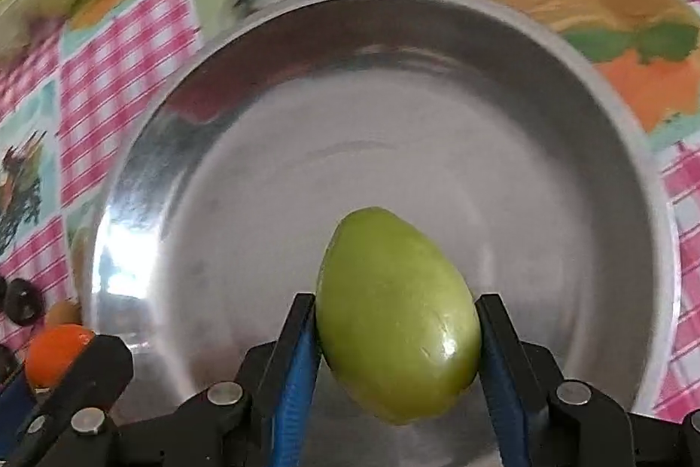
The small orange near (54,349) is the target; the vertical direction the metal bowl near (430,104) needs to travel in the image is down.
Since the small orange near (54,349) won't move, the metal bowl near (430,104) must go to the left in the image to meet it.
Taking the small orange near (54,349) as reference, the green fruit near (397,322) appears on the right side in the photo.
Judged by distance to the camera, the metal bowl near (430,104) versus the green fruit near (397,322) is farther.
